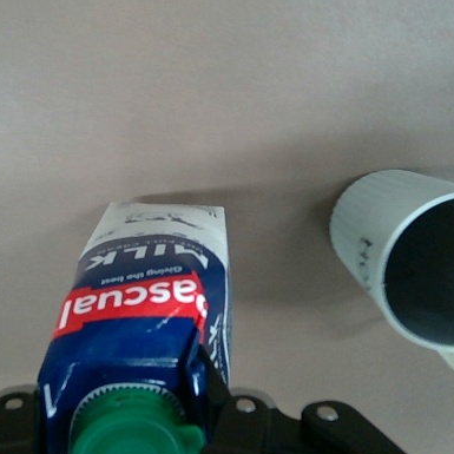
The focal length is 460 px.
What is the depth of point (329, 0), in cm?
28.3
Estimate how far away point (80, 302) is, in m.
0.14
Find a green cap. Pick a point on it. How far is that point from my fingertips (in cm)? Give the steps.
Where the fingertips would meet: at (137, 384), depth ≈ 16.4 cm
Green cap: at (132, 439), depth ≈ 11.3 cm
Forward = object depth - fingertip depth = 11.3 - 16.4 = -5.1 cm
Right of the fingertips ≈ 0.2 cm
Down from the fingertips ≈ -0.5 cm
Total distance = √(forward² + right² + down²) = √((-5.1)² + 0.2² + (-0.5)²) = 5.1 cm
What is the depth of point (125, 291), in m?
0.14
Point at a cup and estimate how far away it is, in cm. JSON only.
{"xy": [415, 236], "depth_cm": 27.4}
